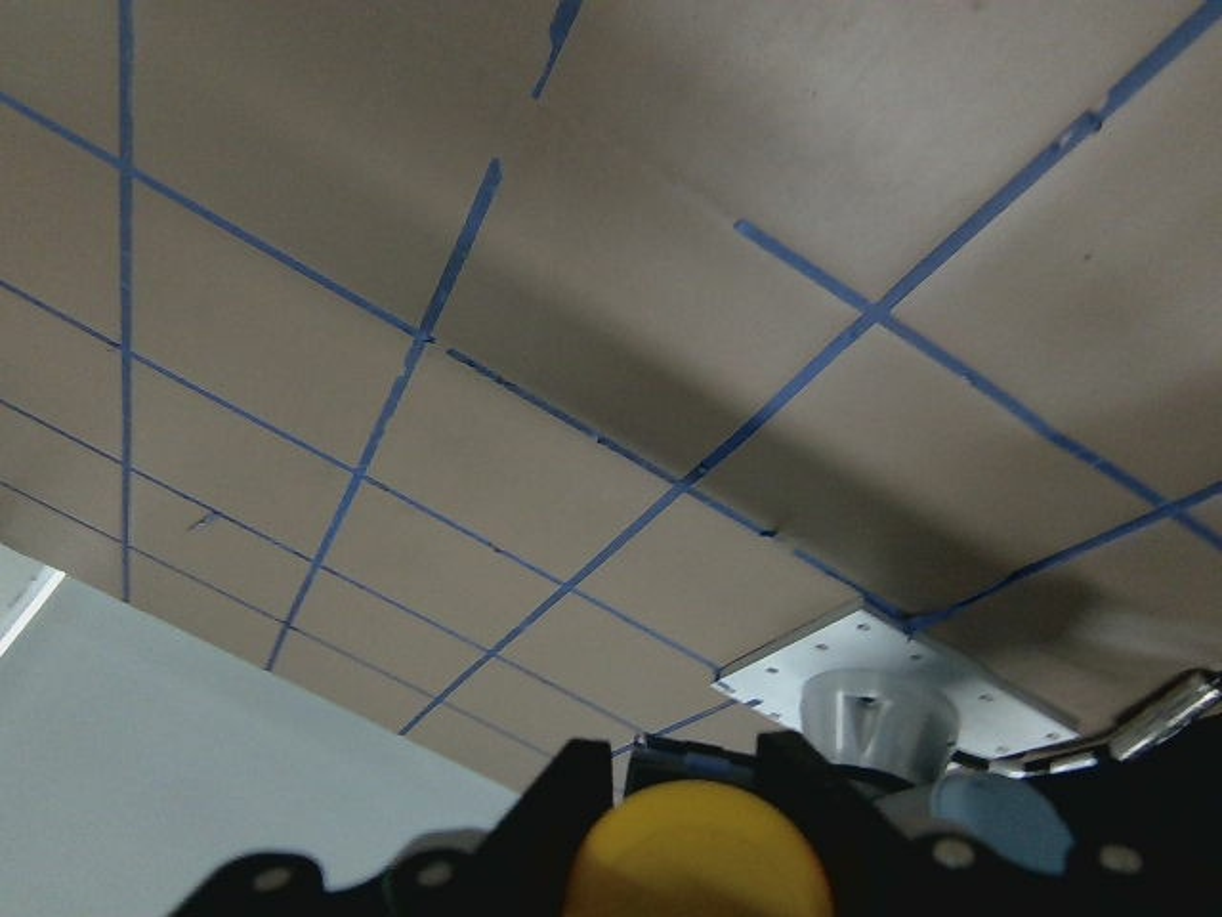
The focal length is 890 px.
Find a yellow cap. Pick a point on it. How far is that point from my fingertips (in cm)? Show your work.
Where the fingertips would meet: at (680, 778), depth ≈ 16.0 cm
Yellow cap: at (701, 849), depth ≈ 11.2 cm
Forward = object depth - fingertip depth = 11.2 - 16.0 = -4.8 cm
Right of the fingertips ≈ -0.1 cm
Down from the fingertips ≈ -0.8 cm
Total distance = sqrt(forward^2 + right^2 + down^2) = sqrt((-4.8)^2 + (-0.1)^2 + (-0.8)^2) = 4.9 cm
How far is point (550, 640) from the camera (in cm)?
103.5
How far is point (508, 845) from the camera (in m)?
0.11
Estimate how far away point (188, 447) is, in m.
0.94
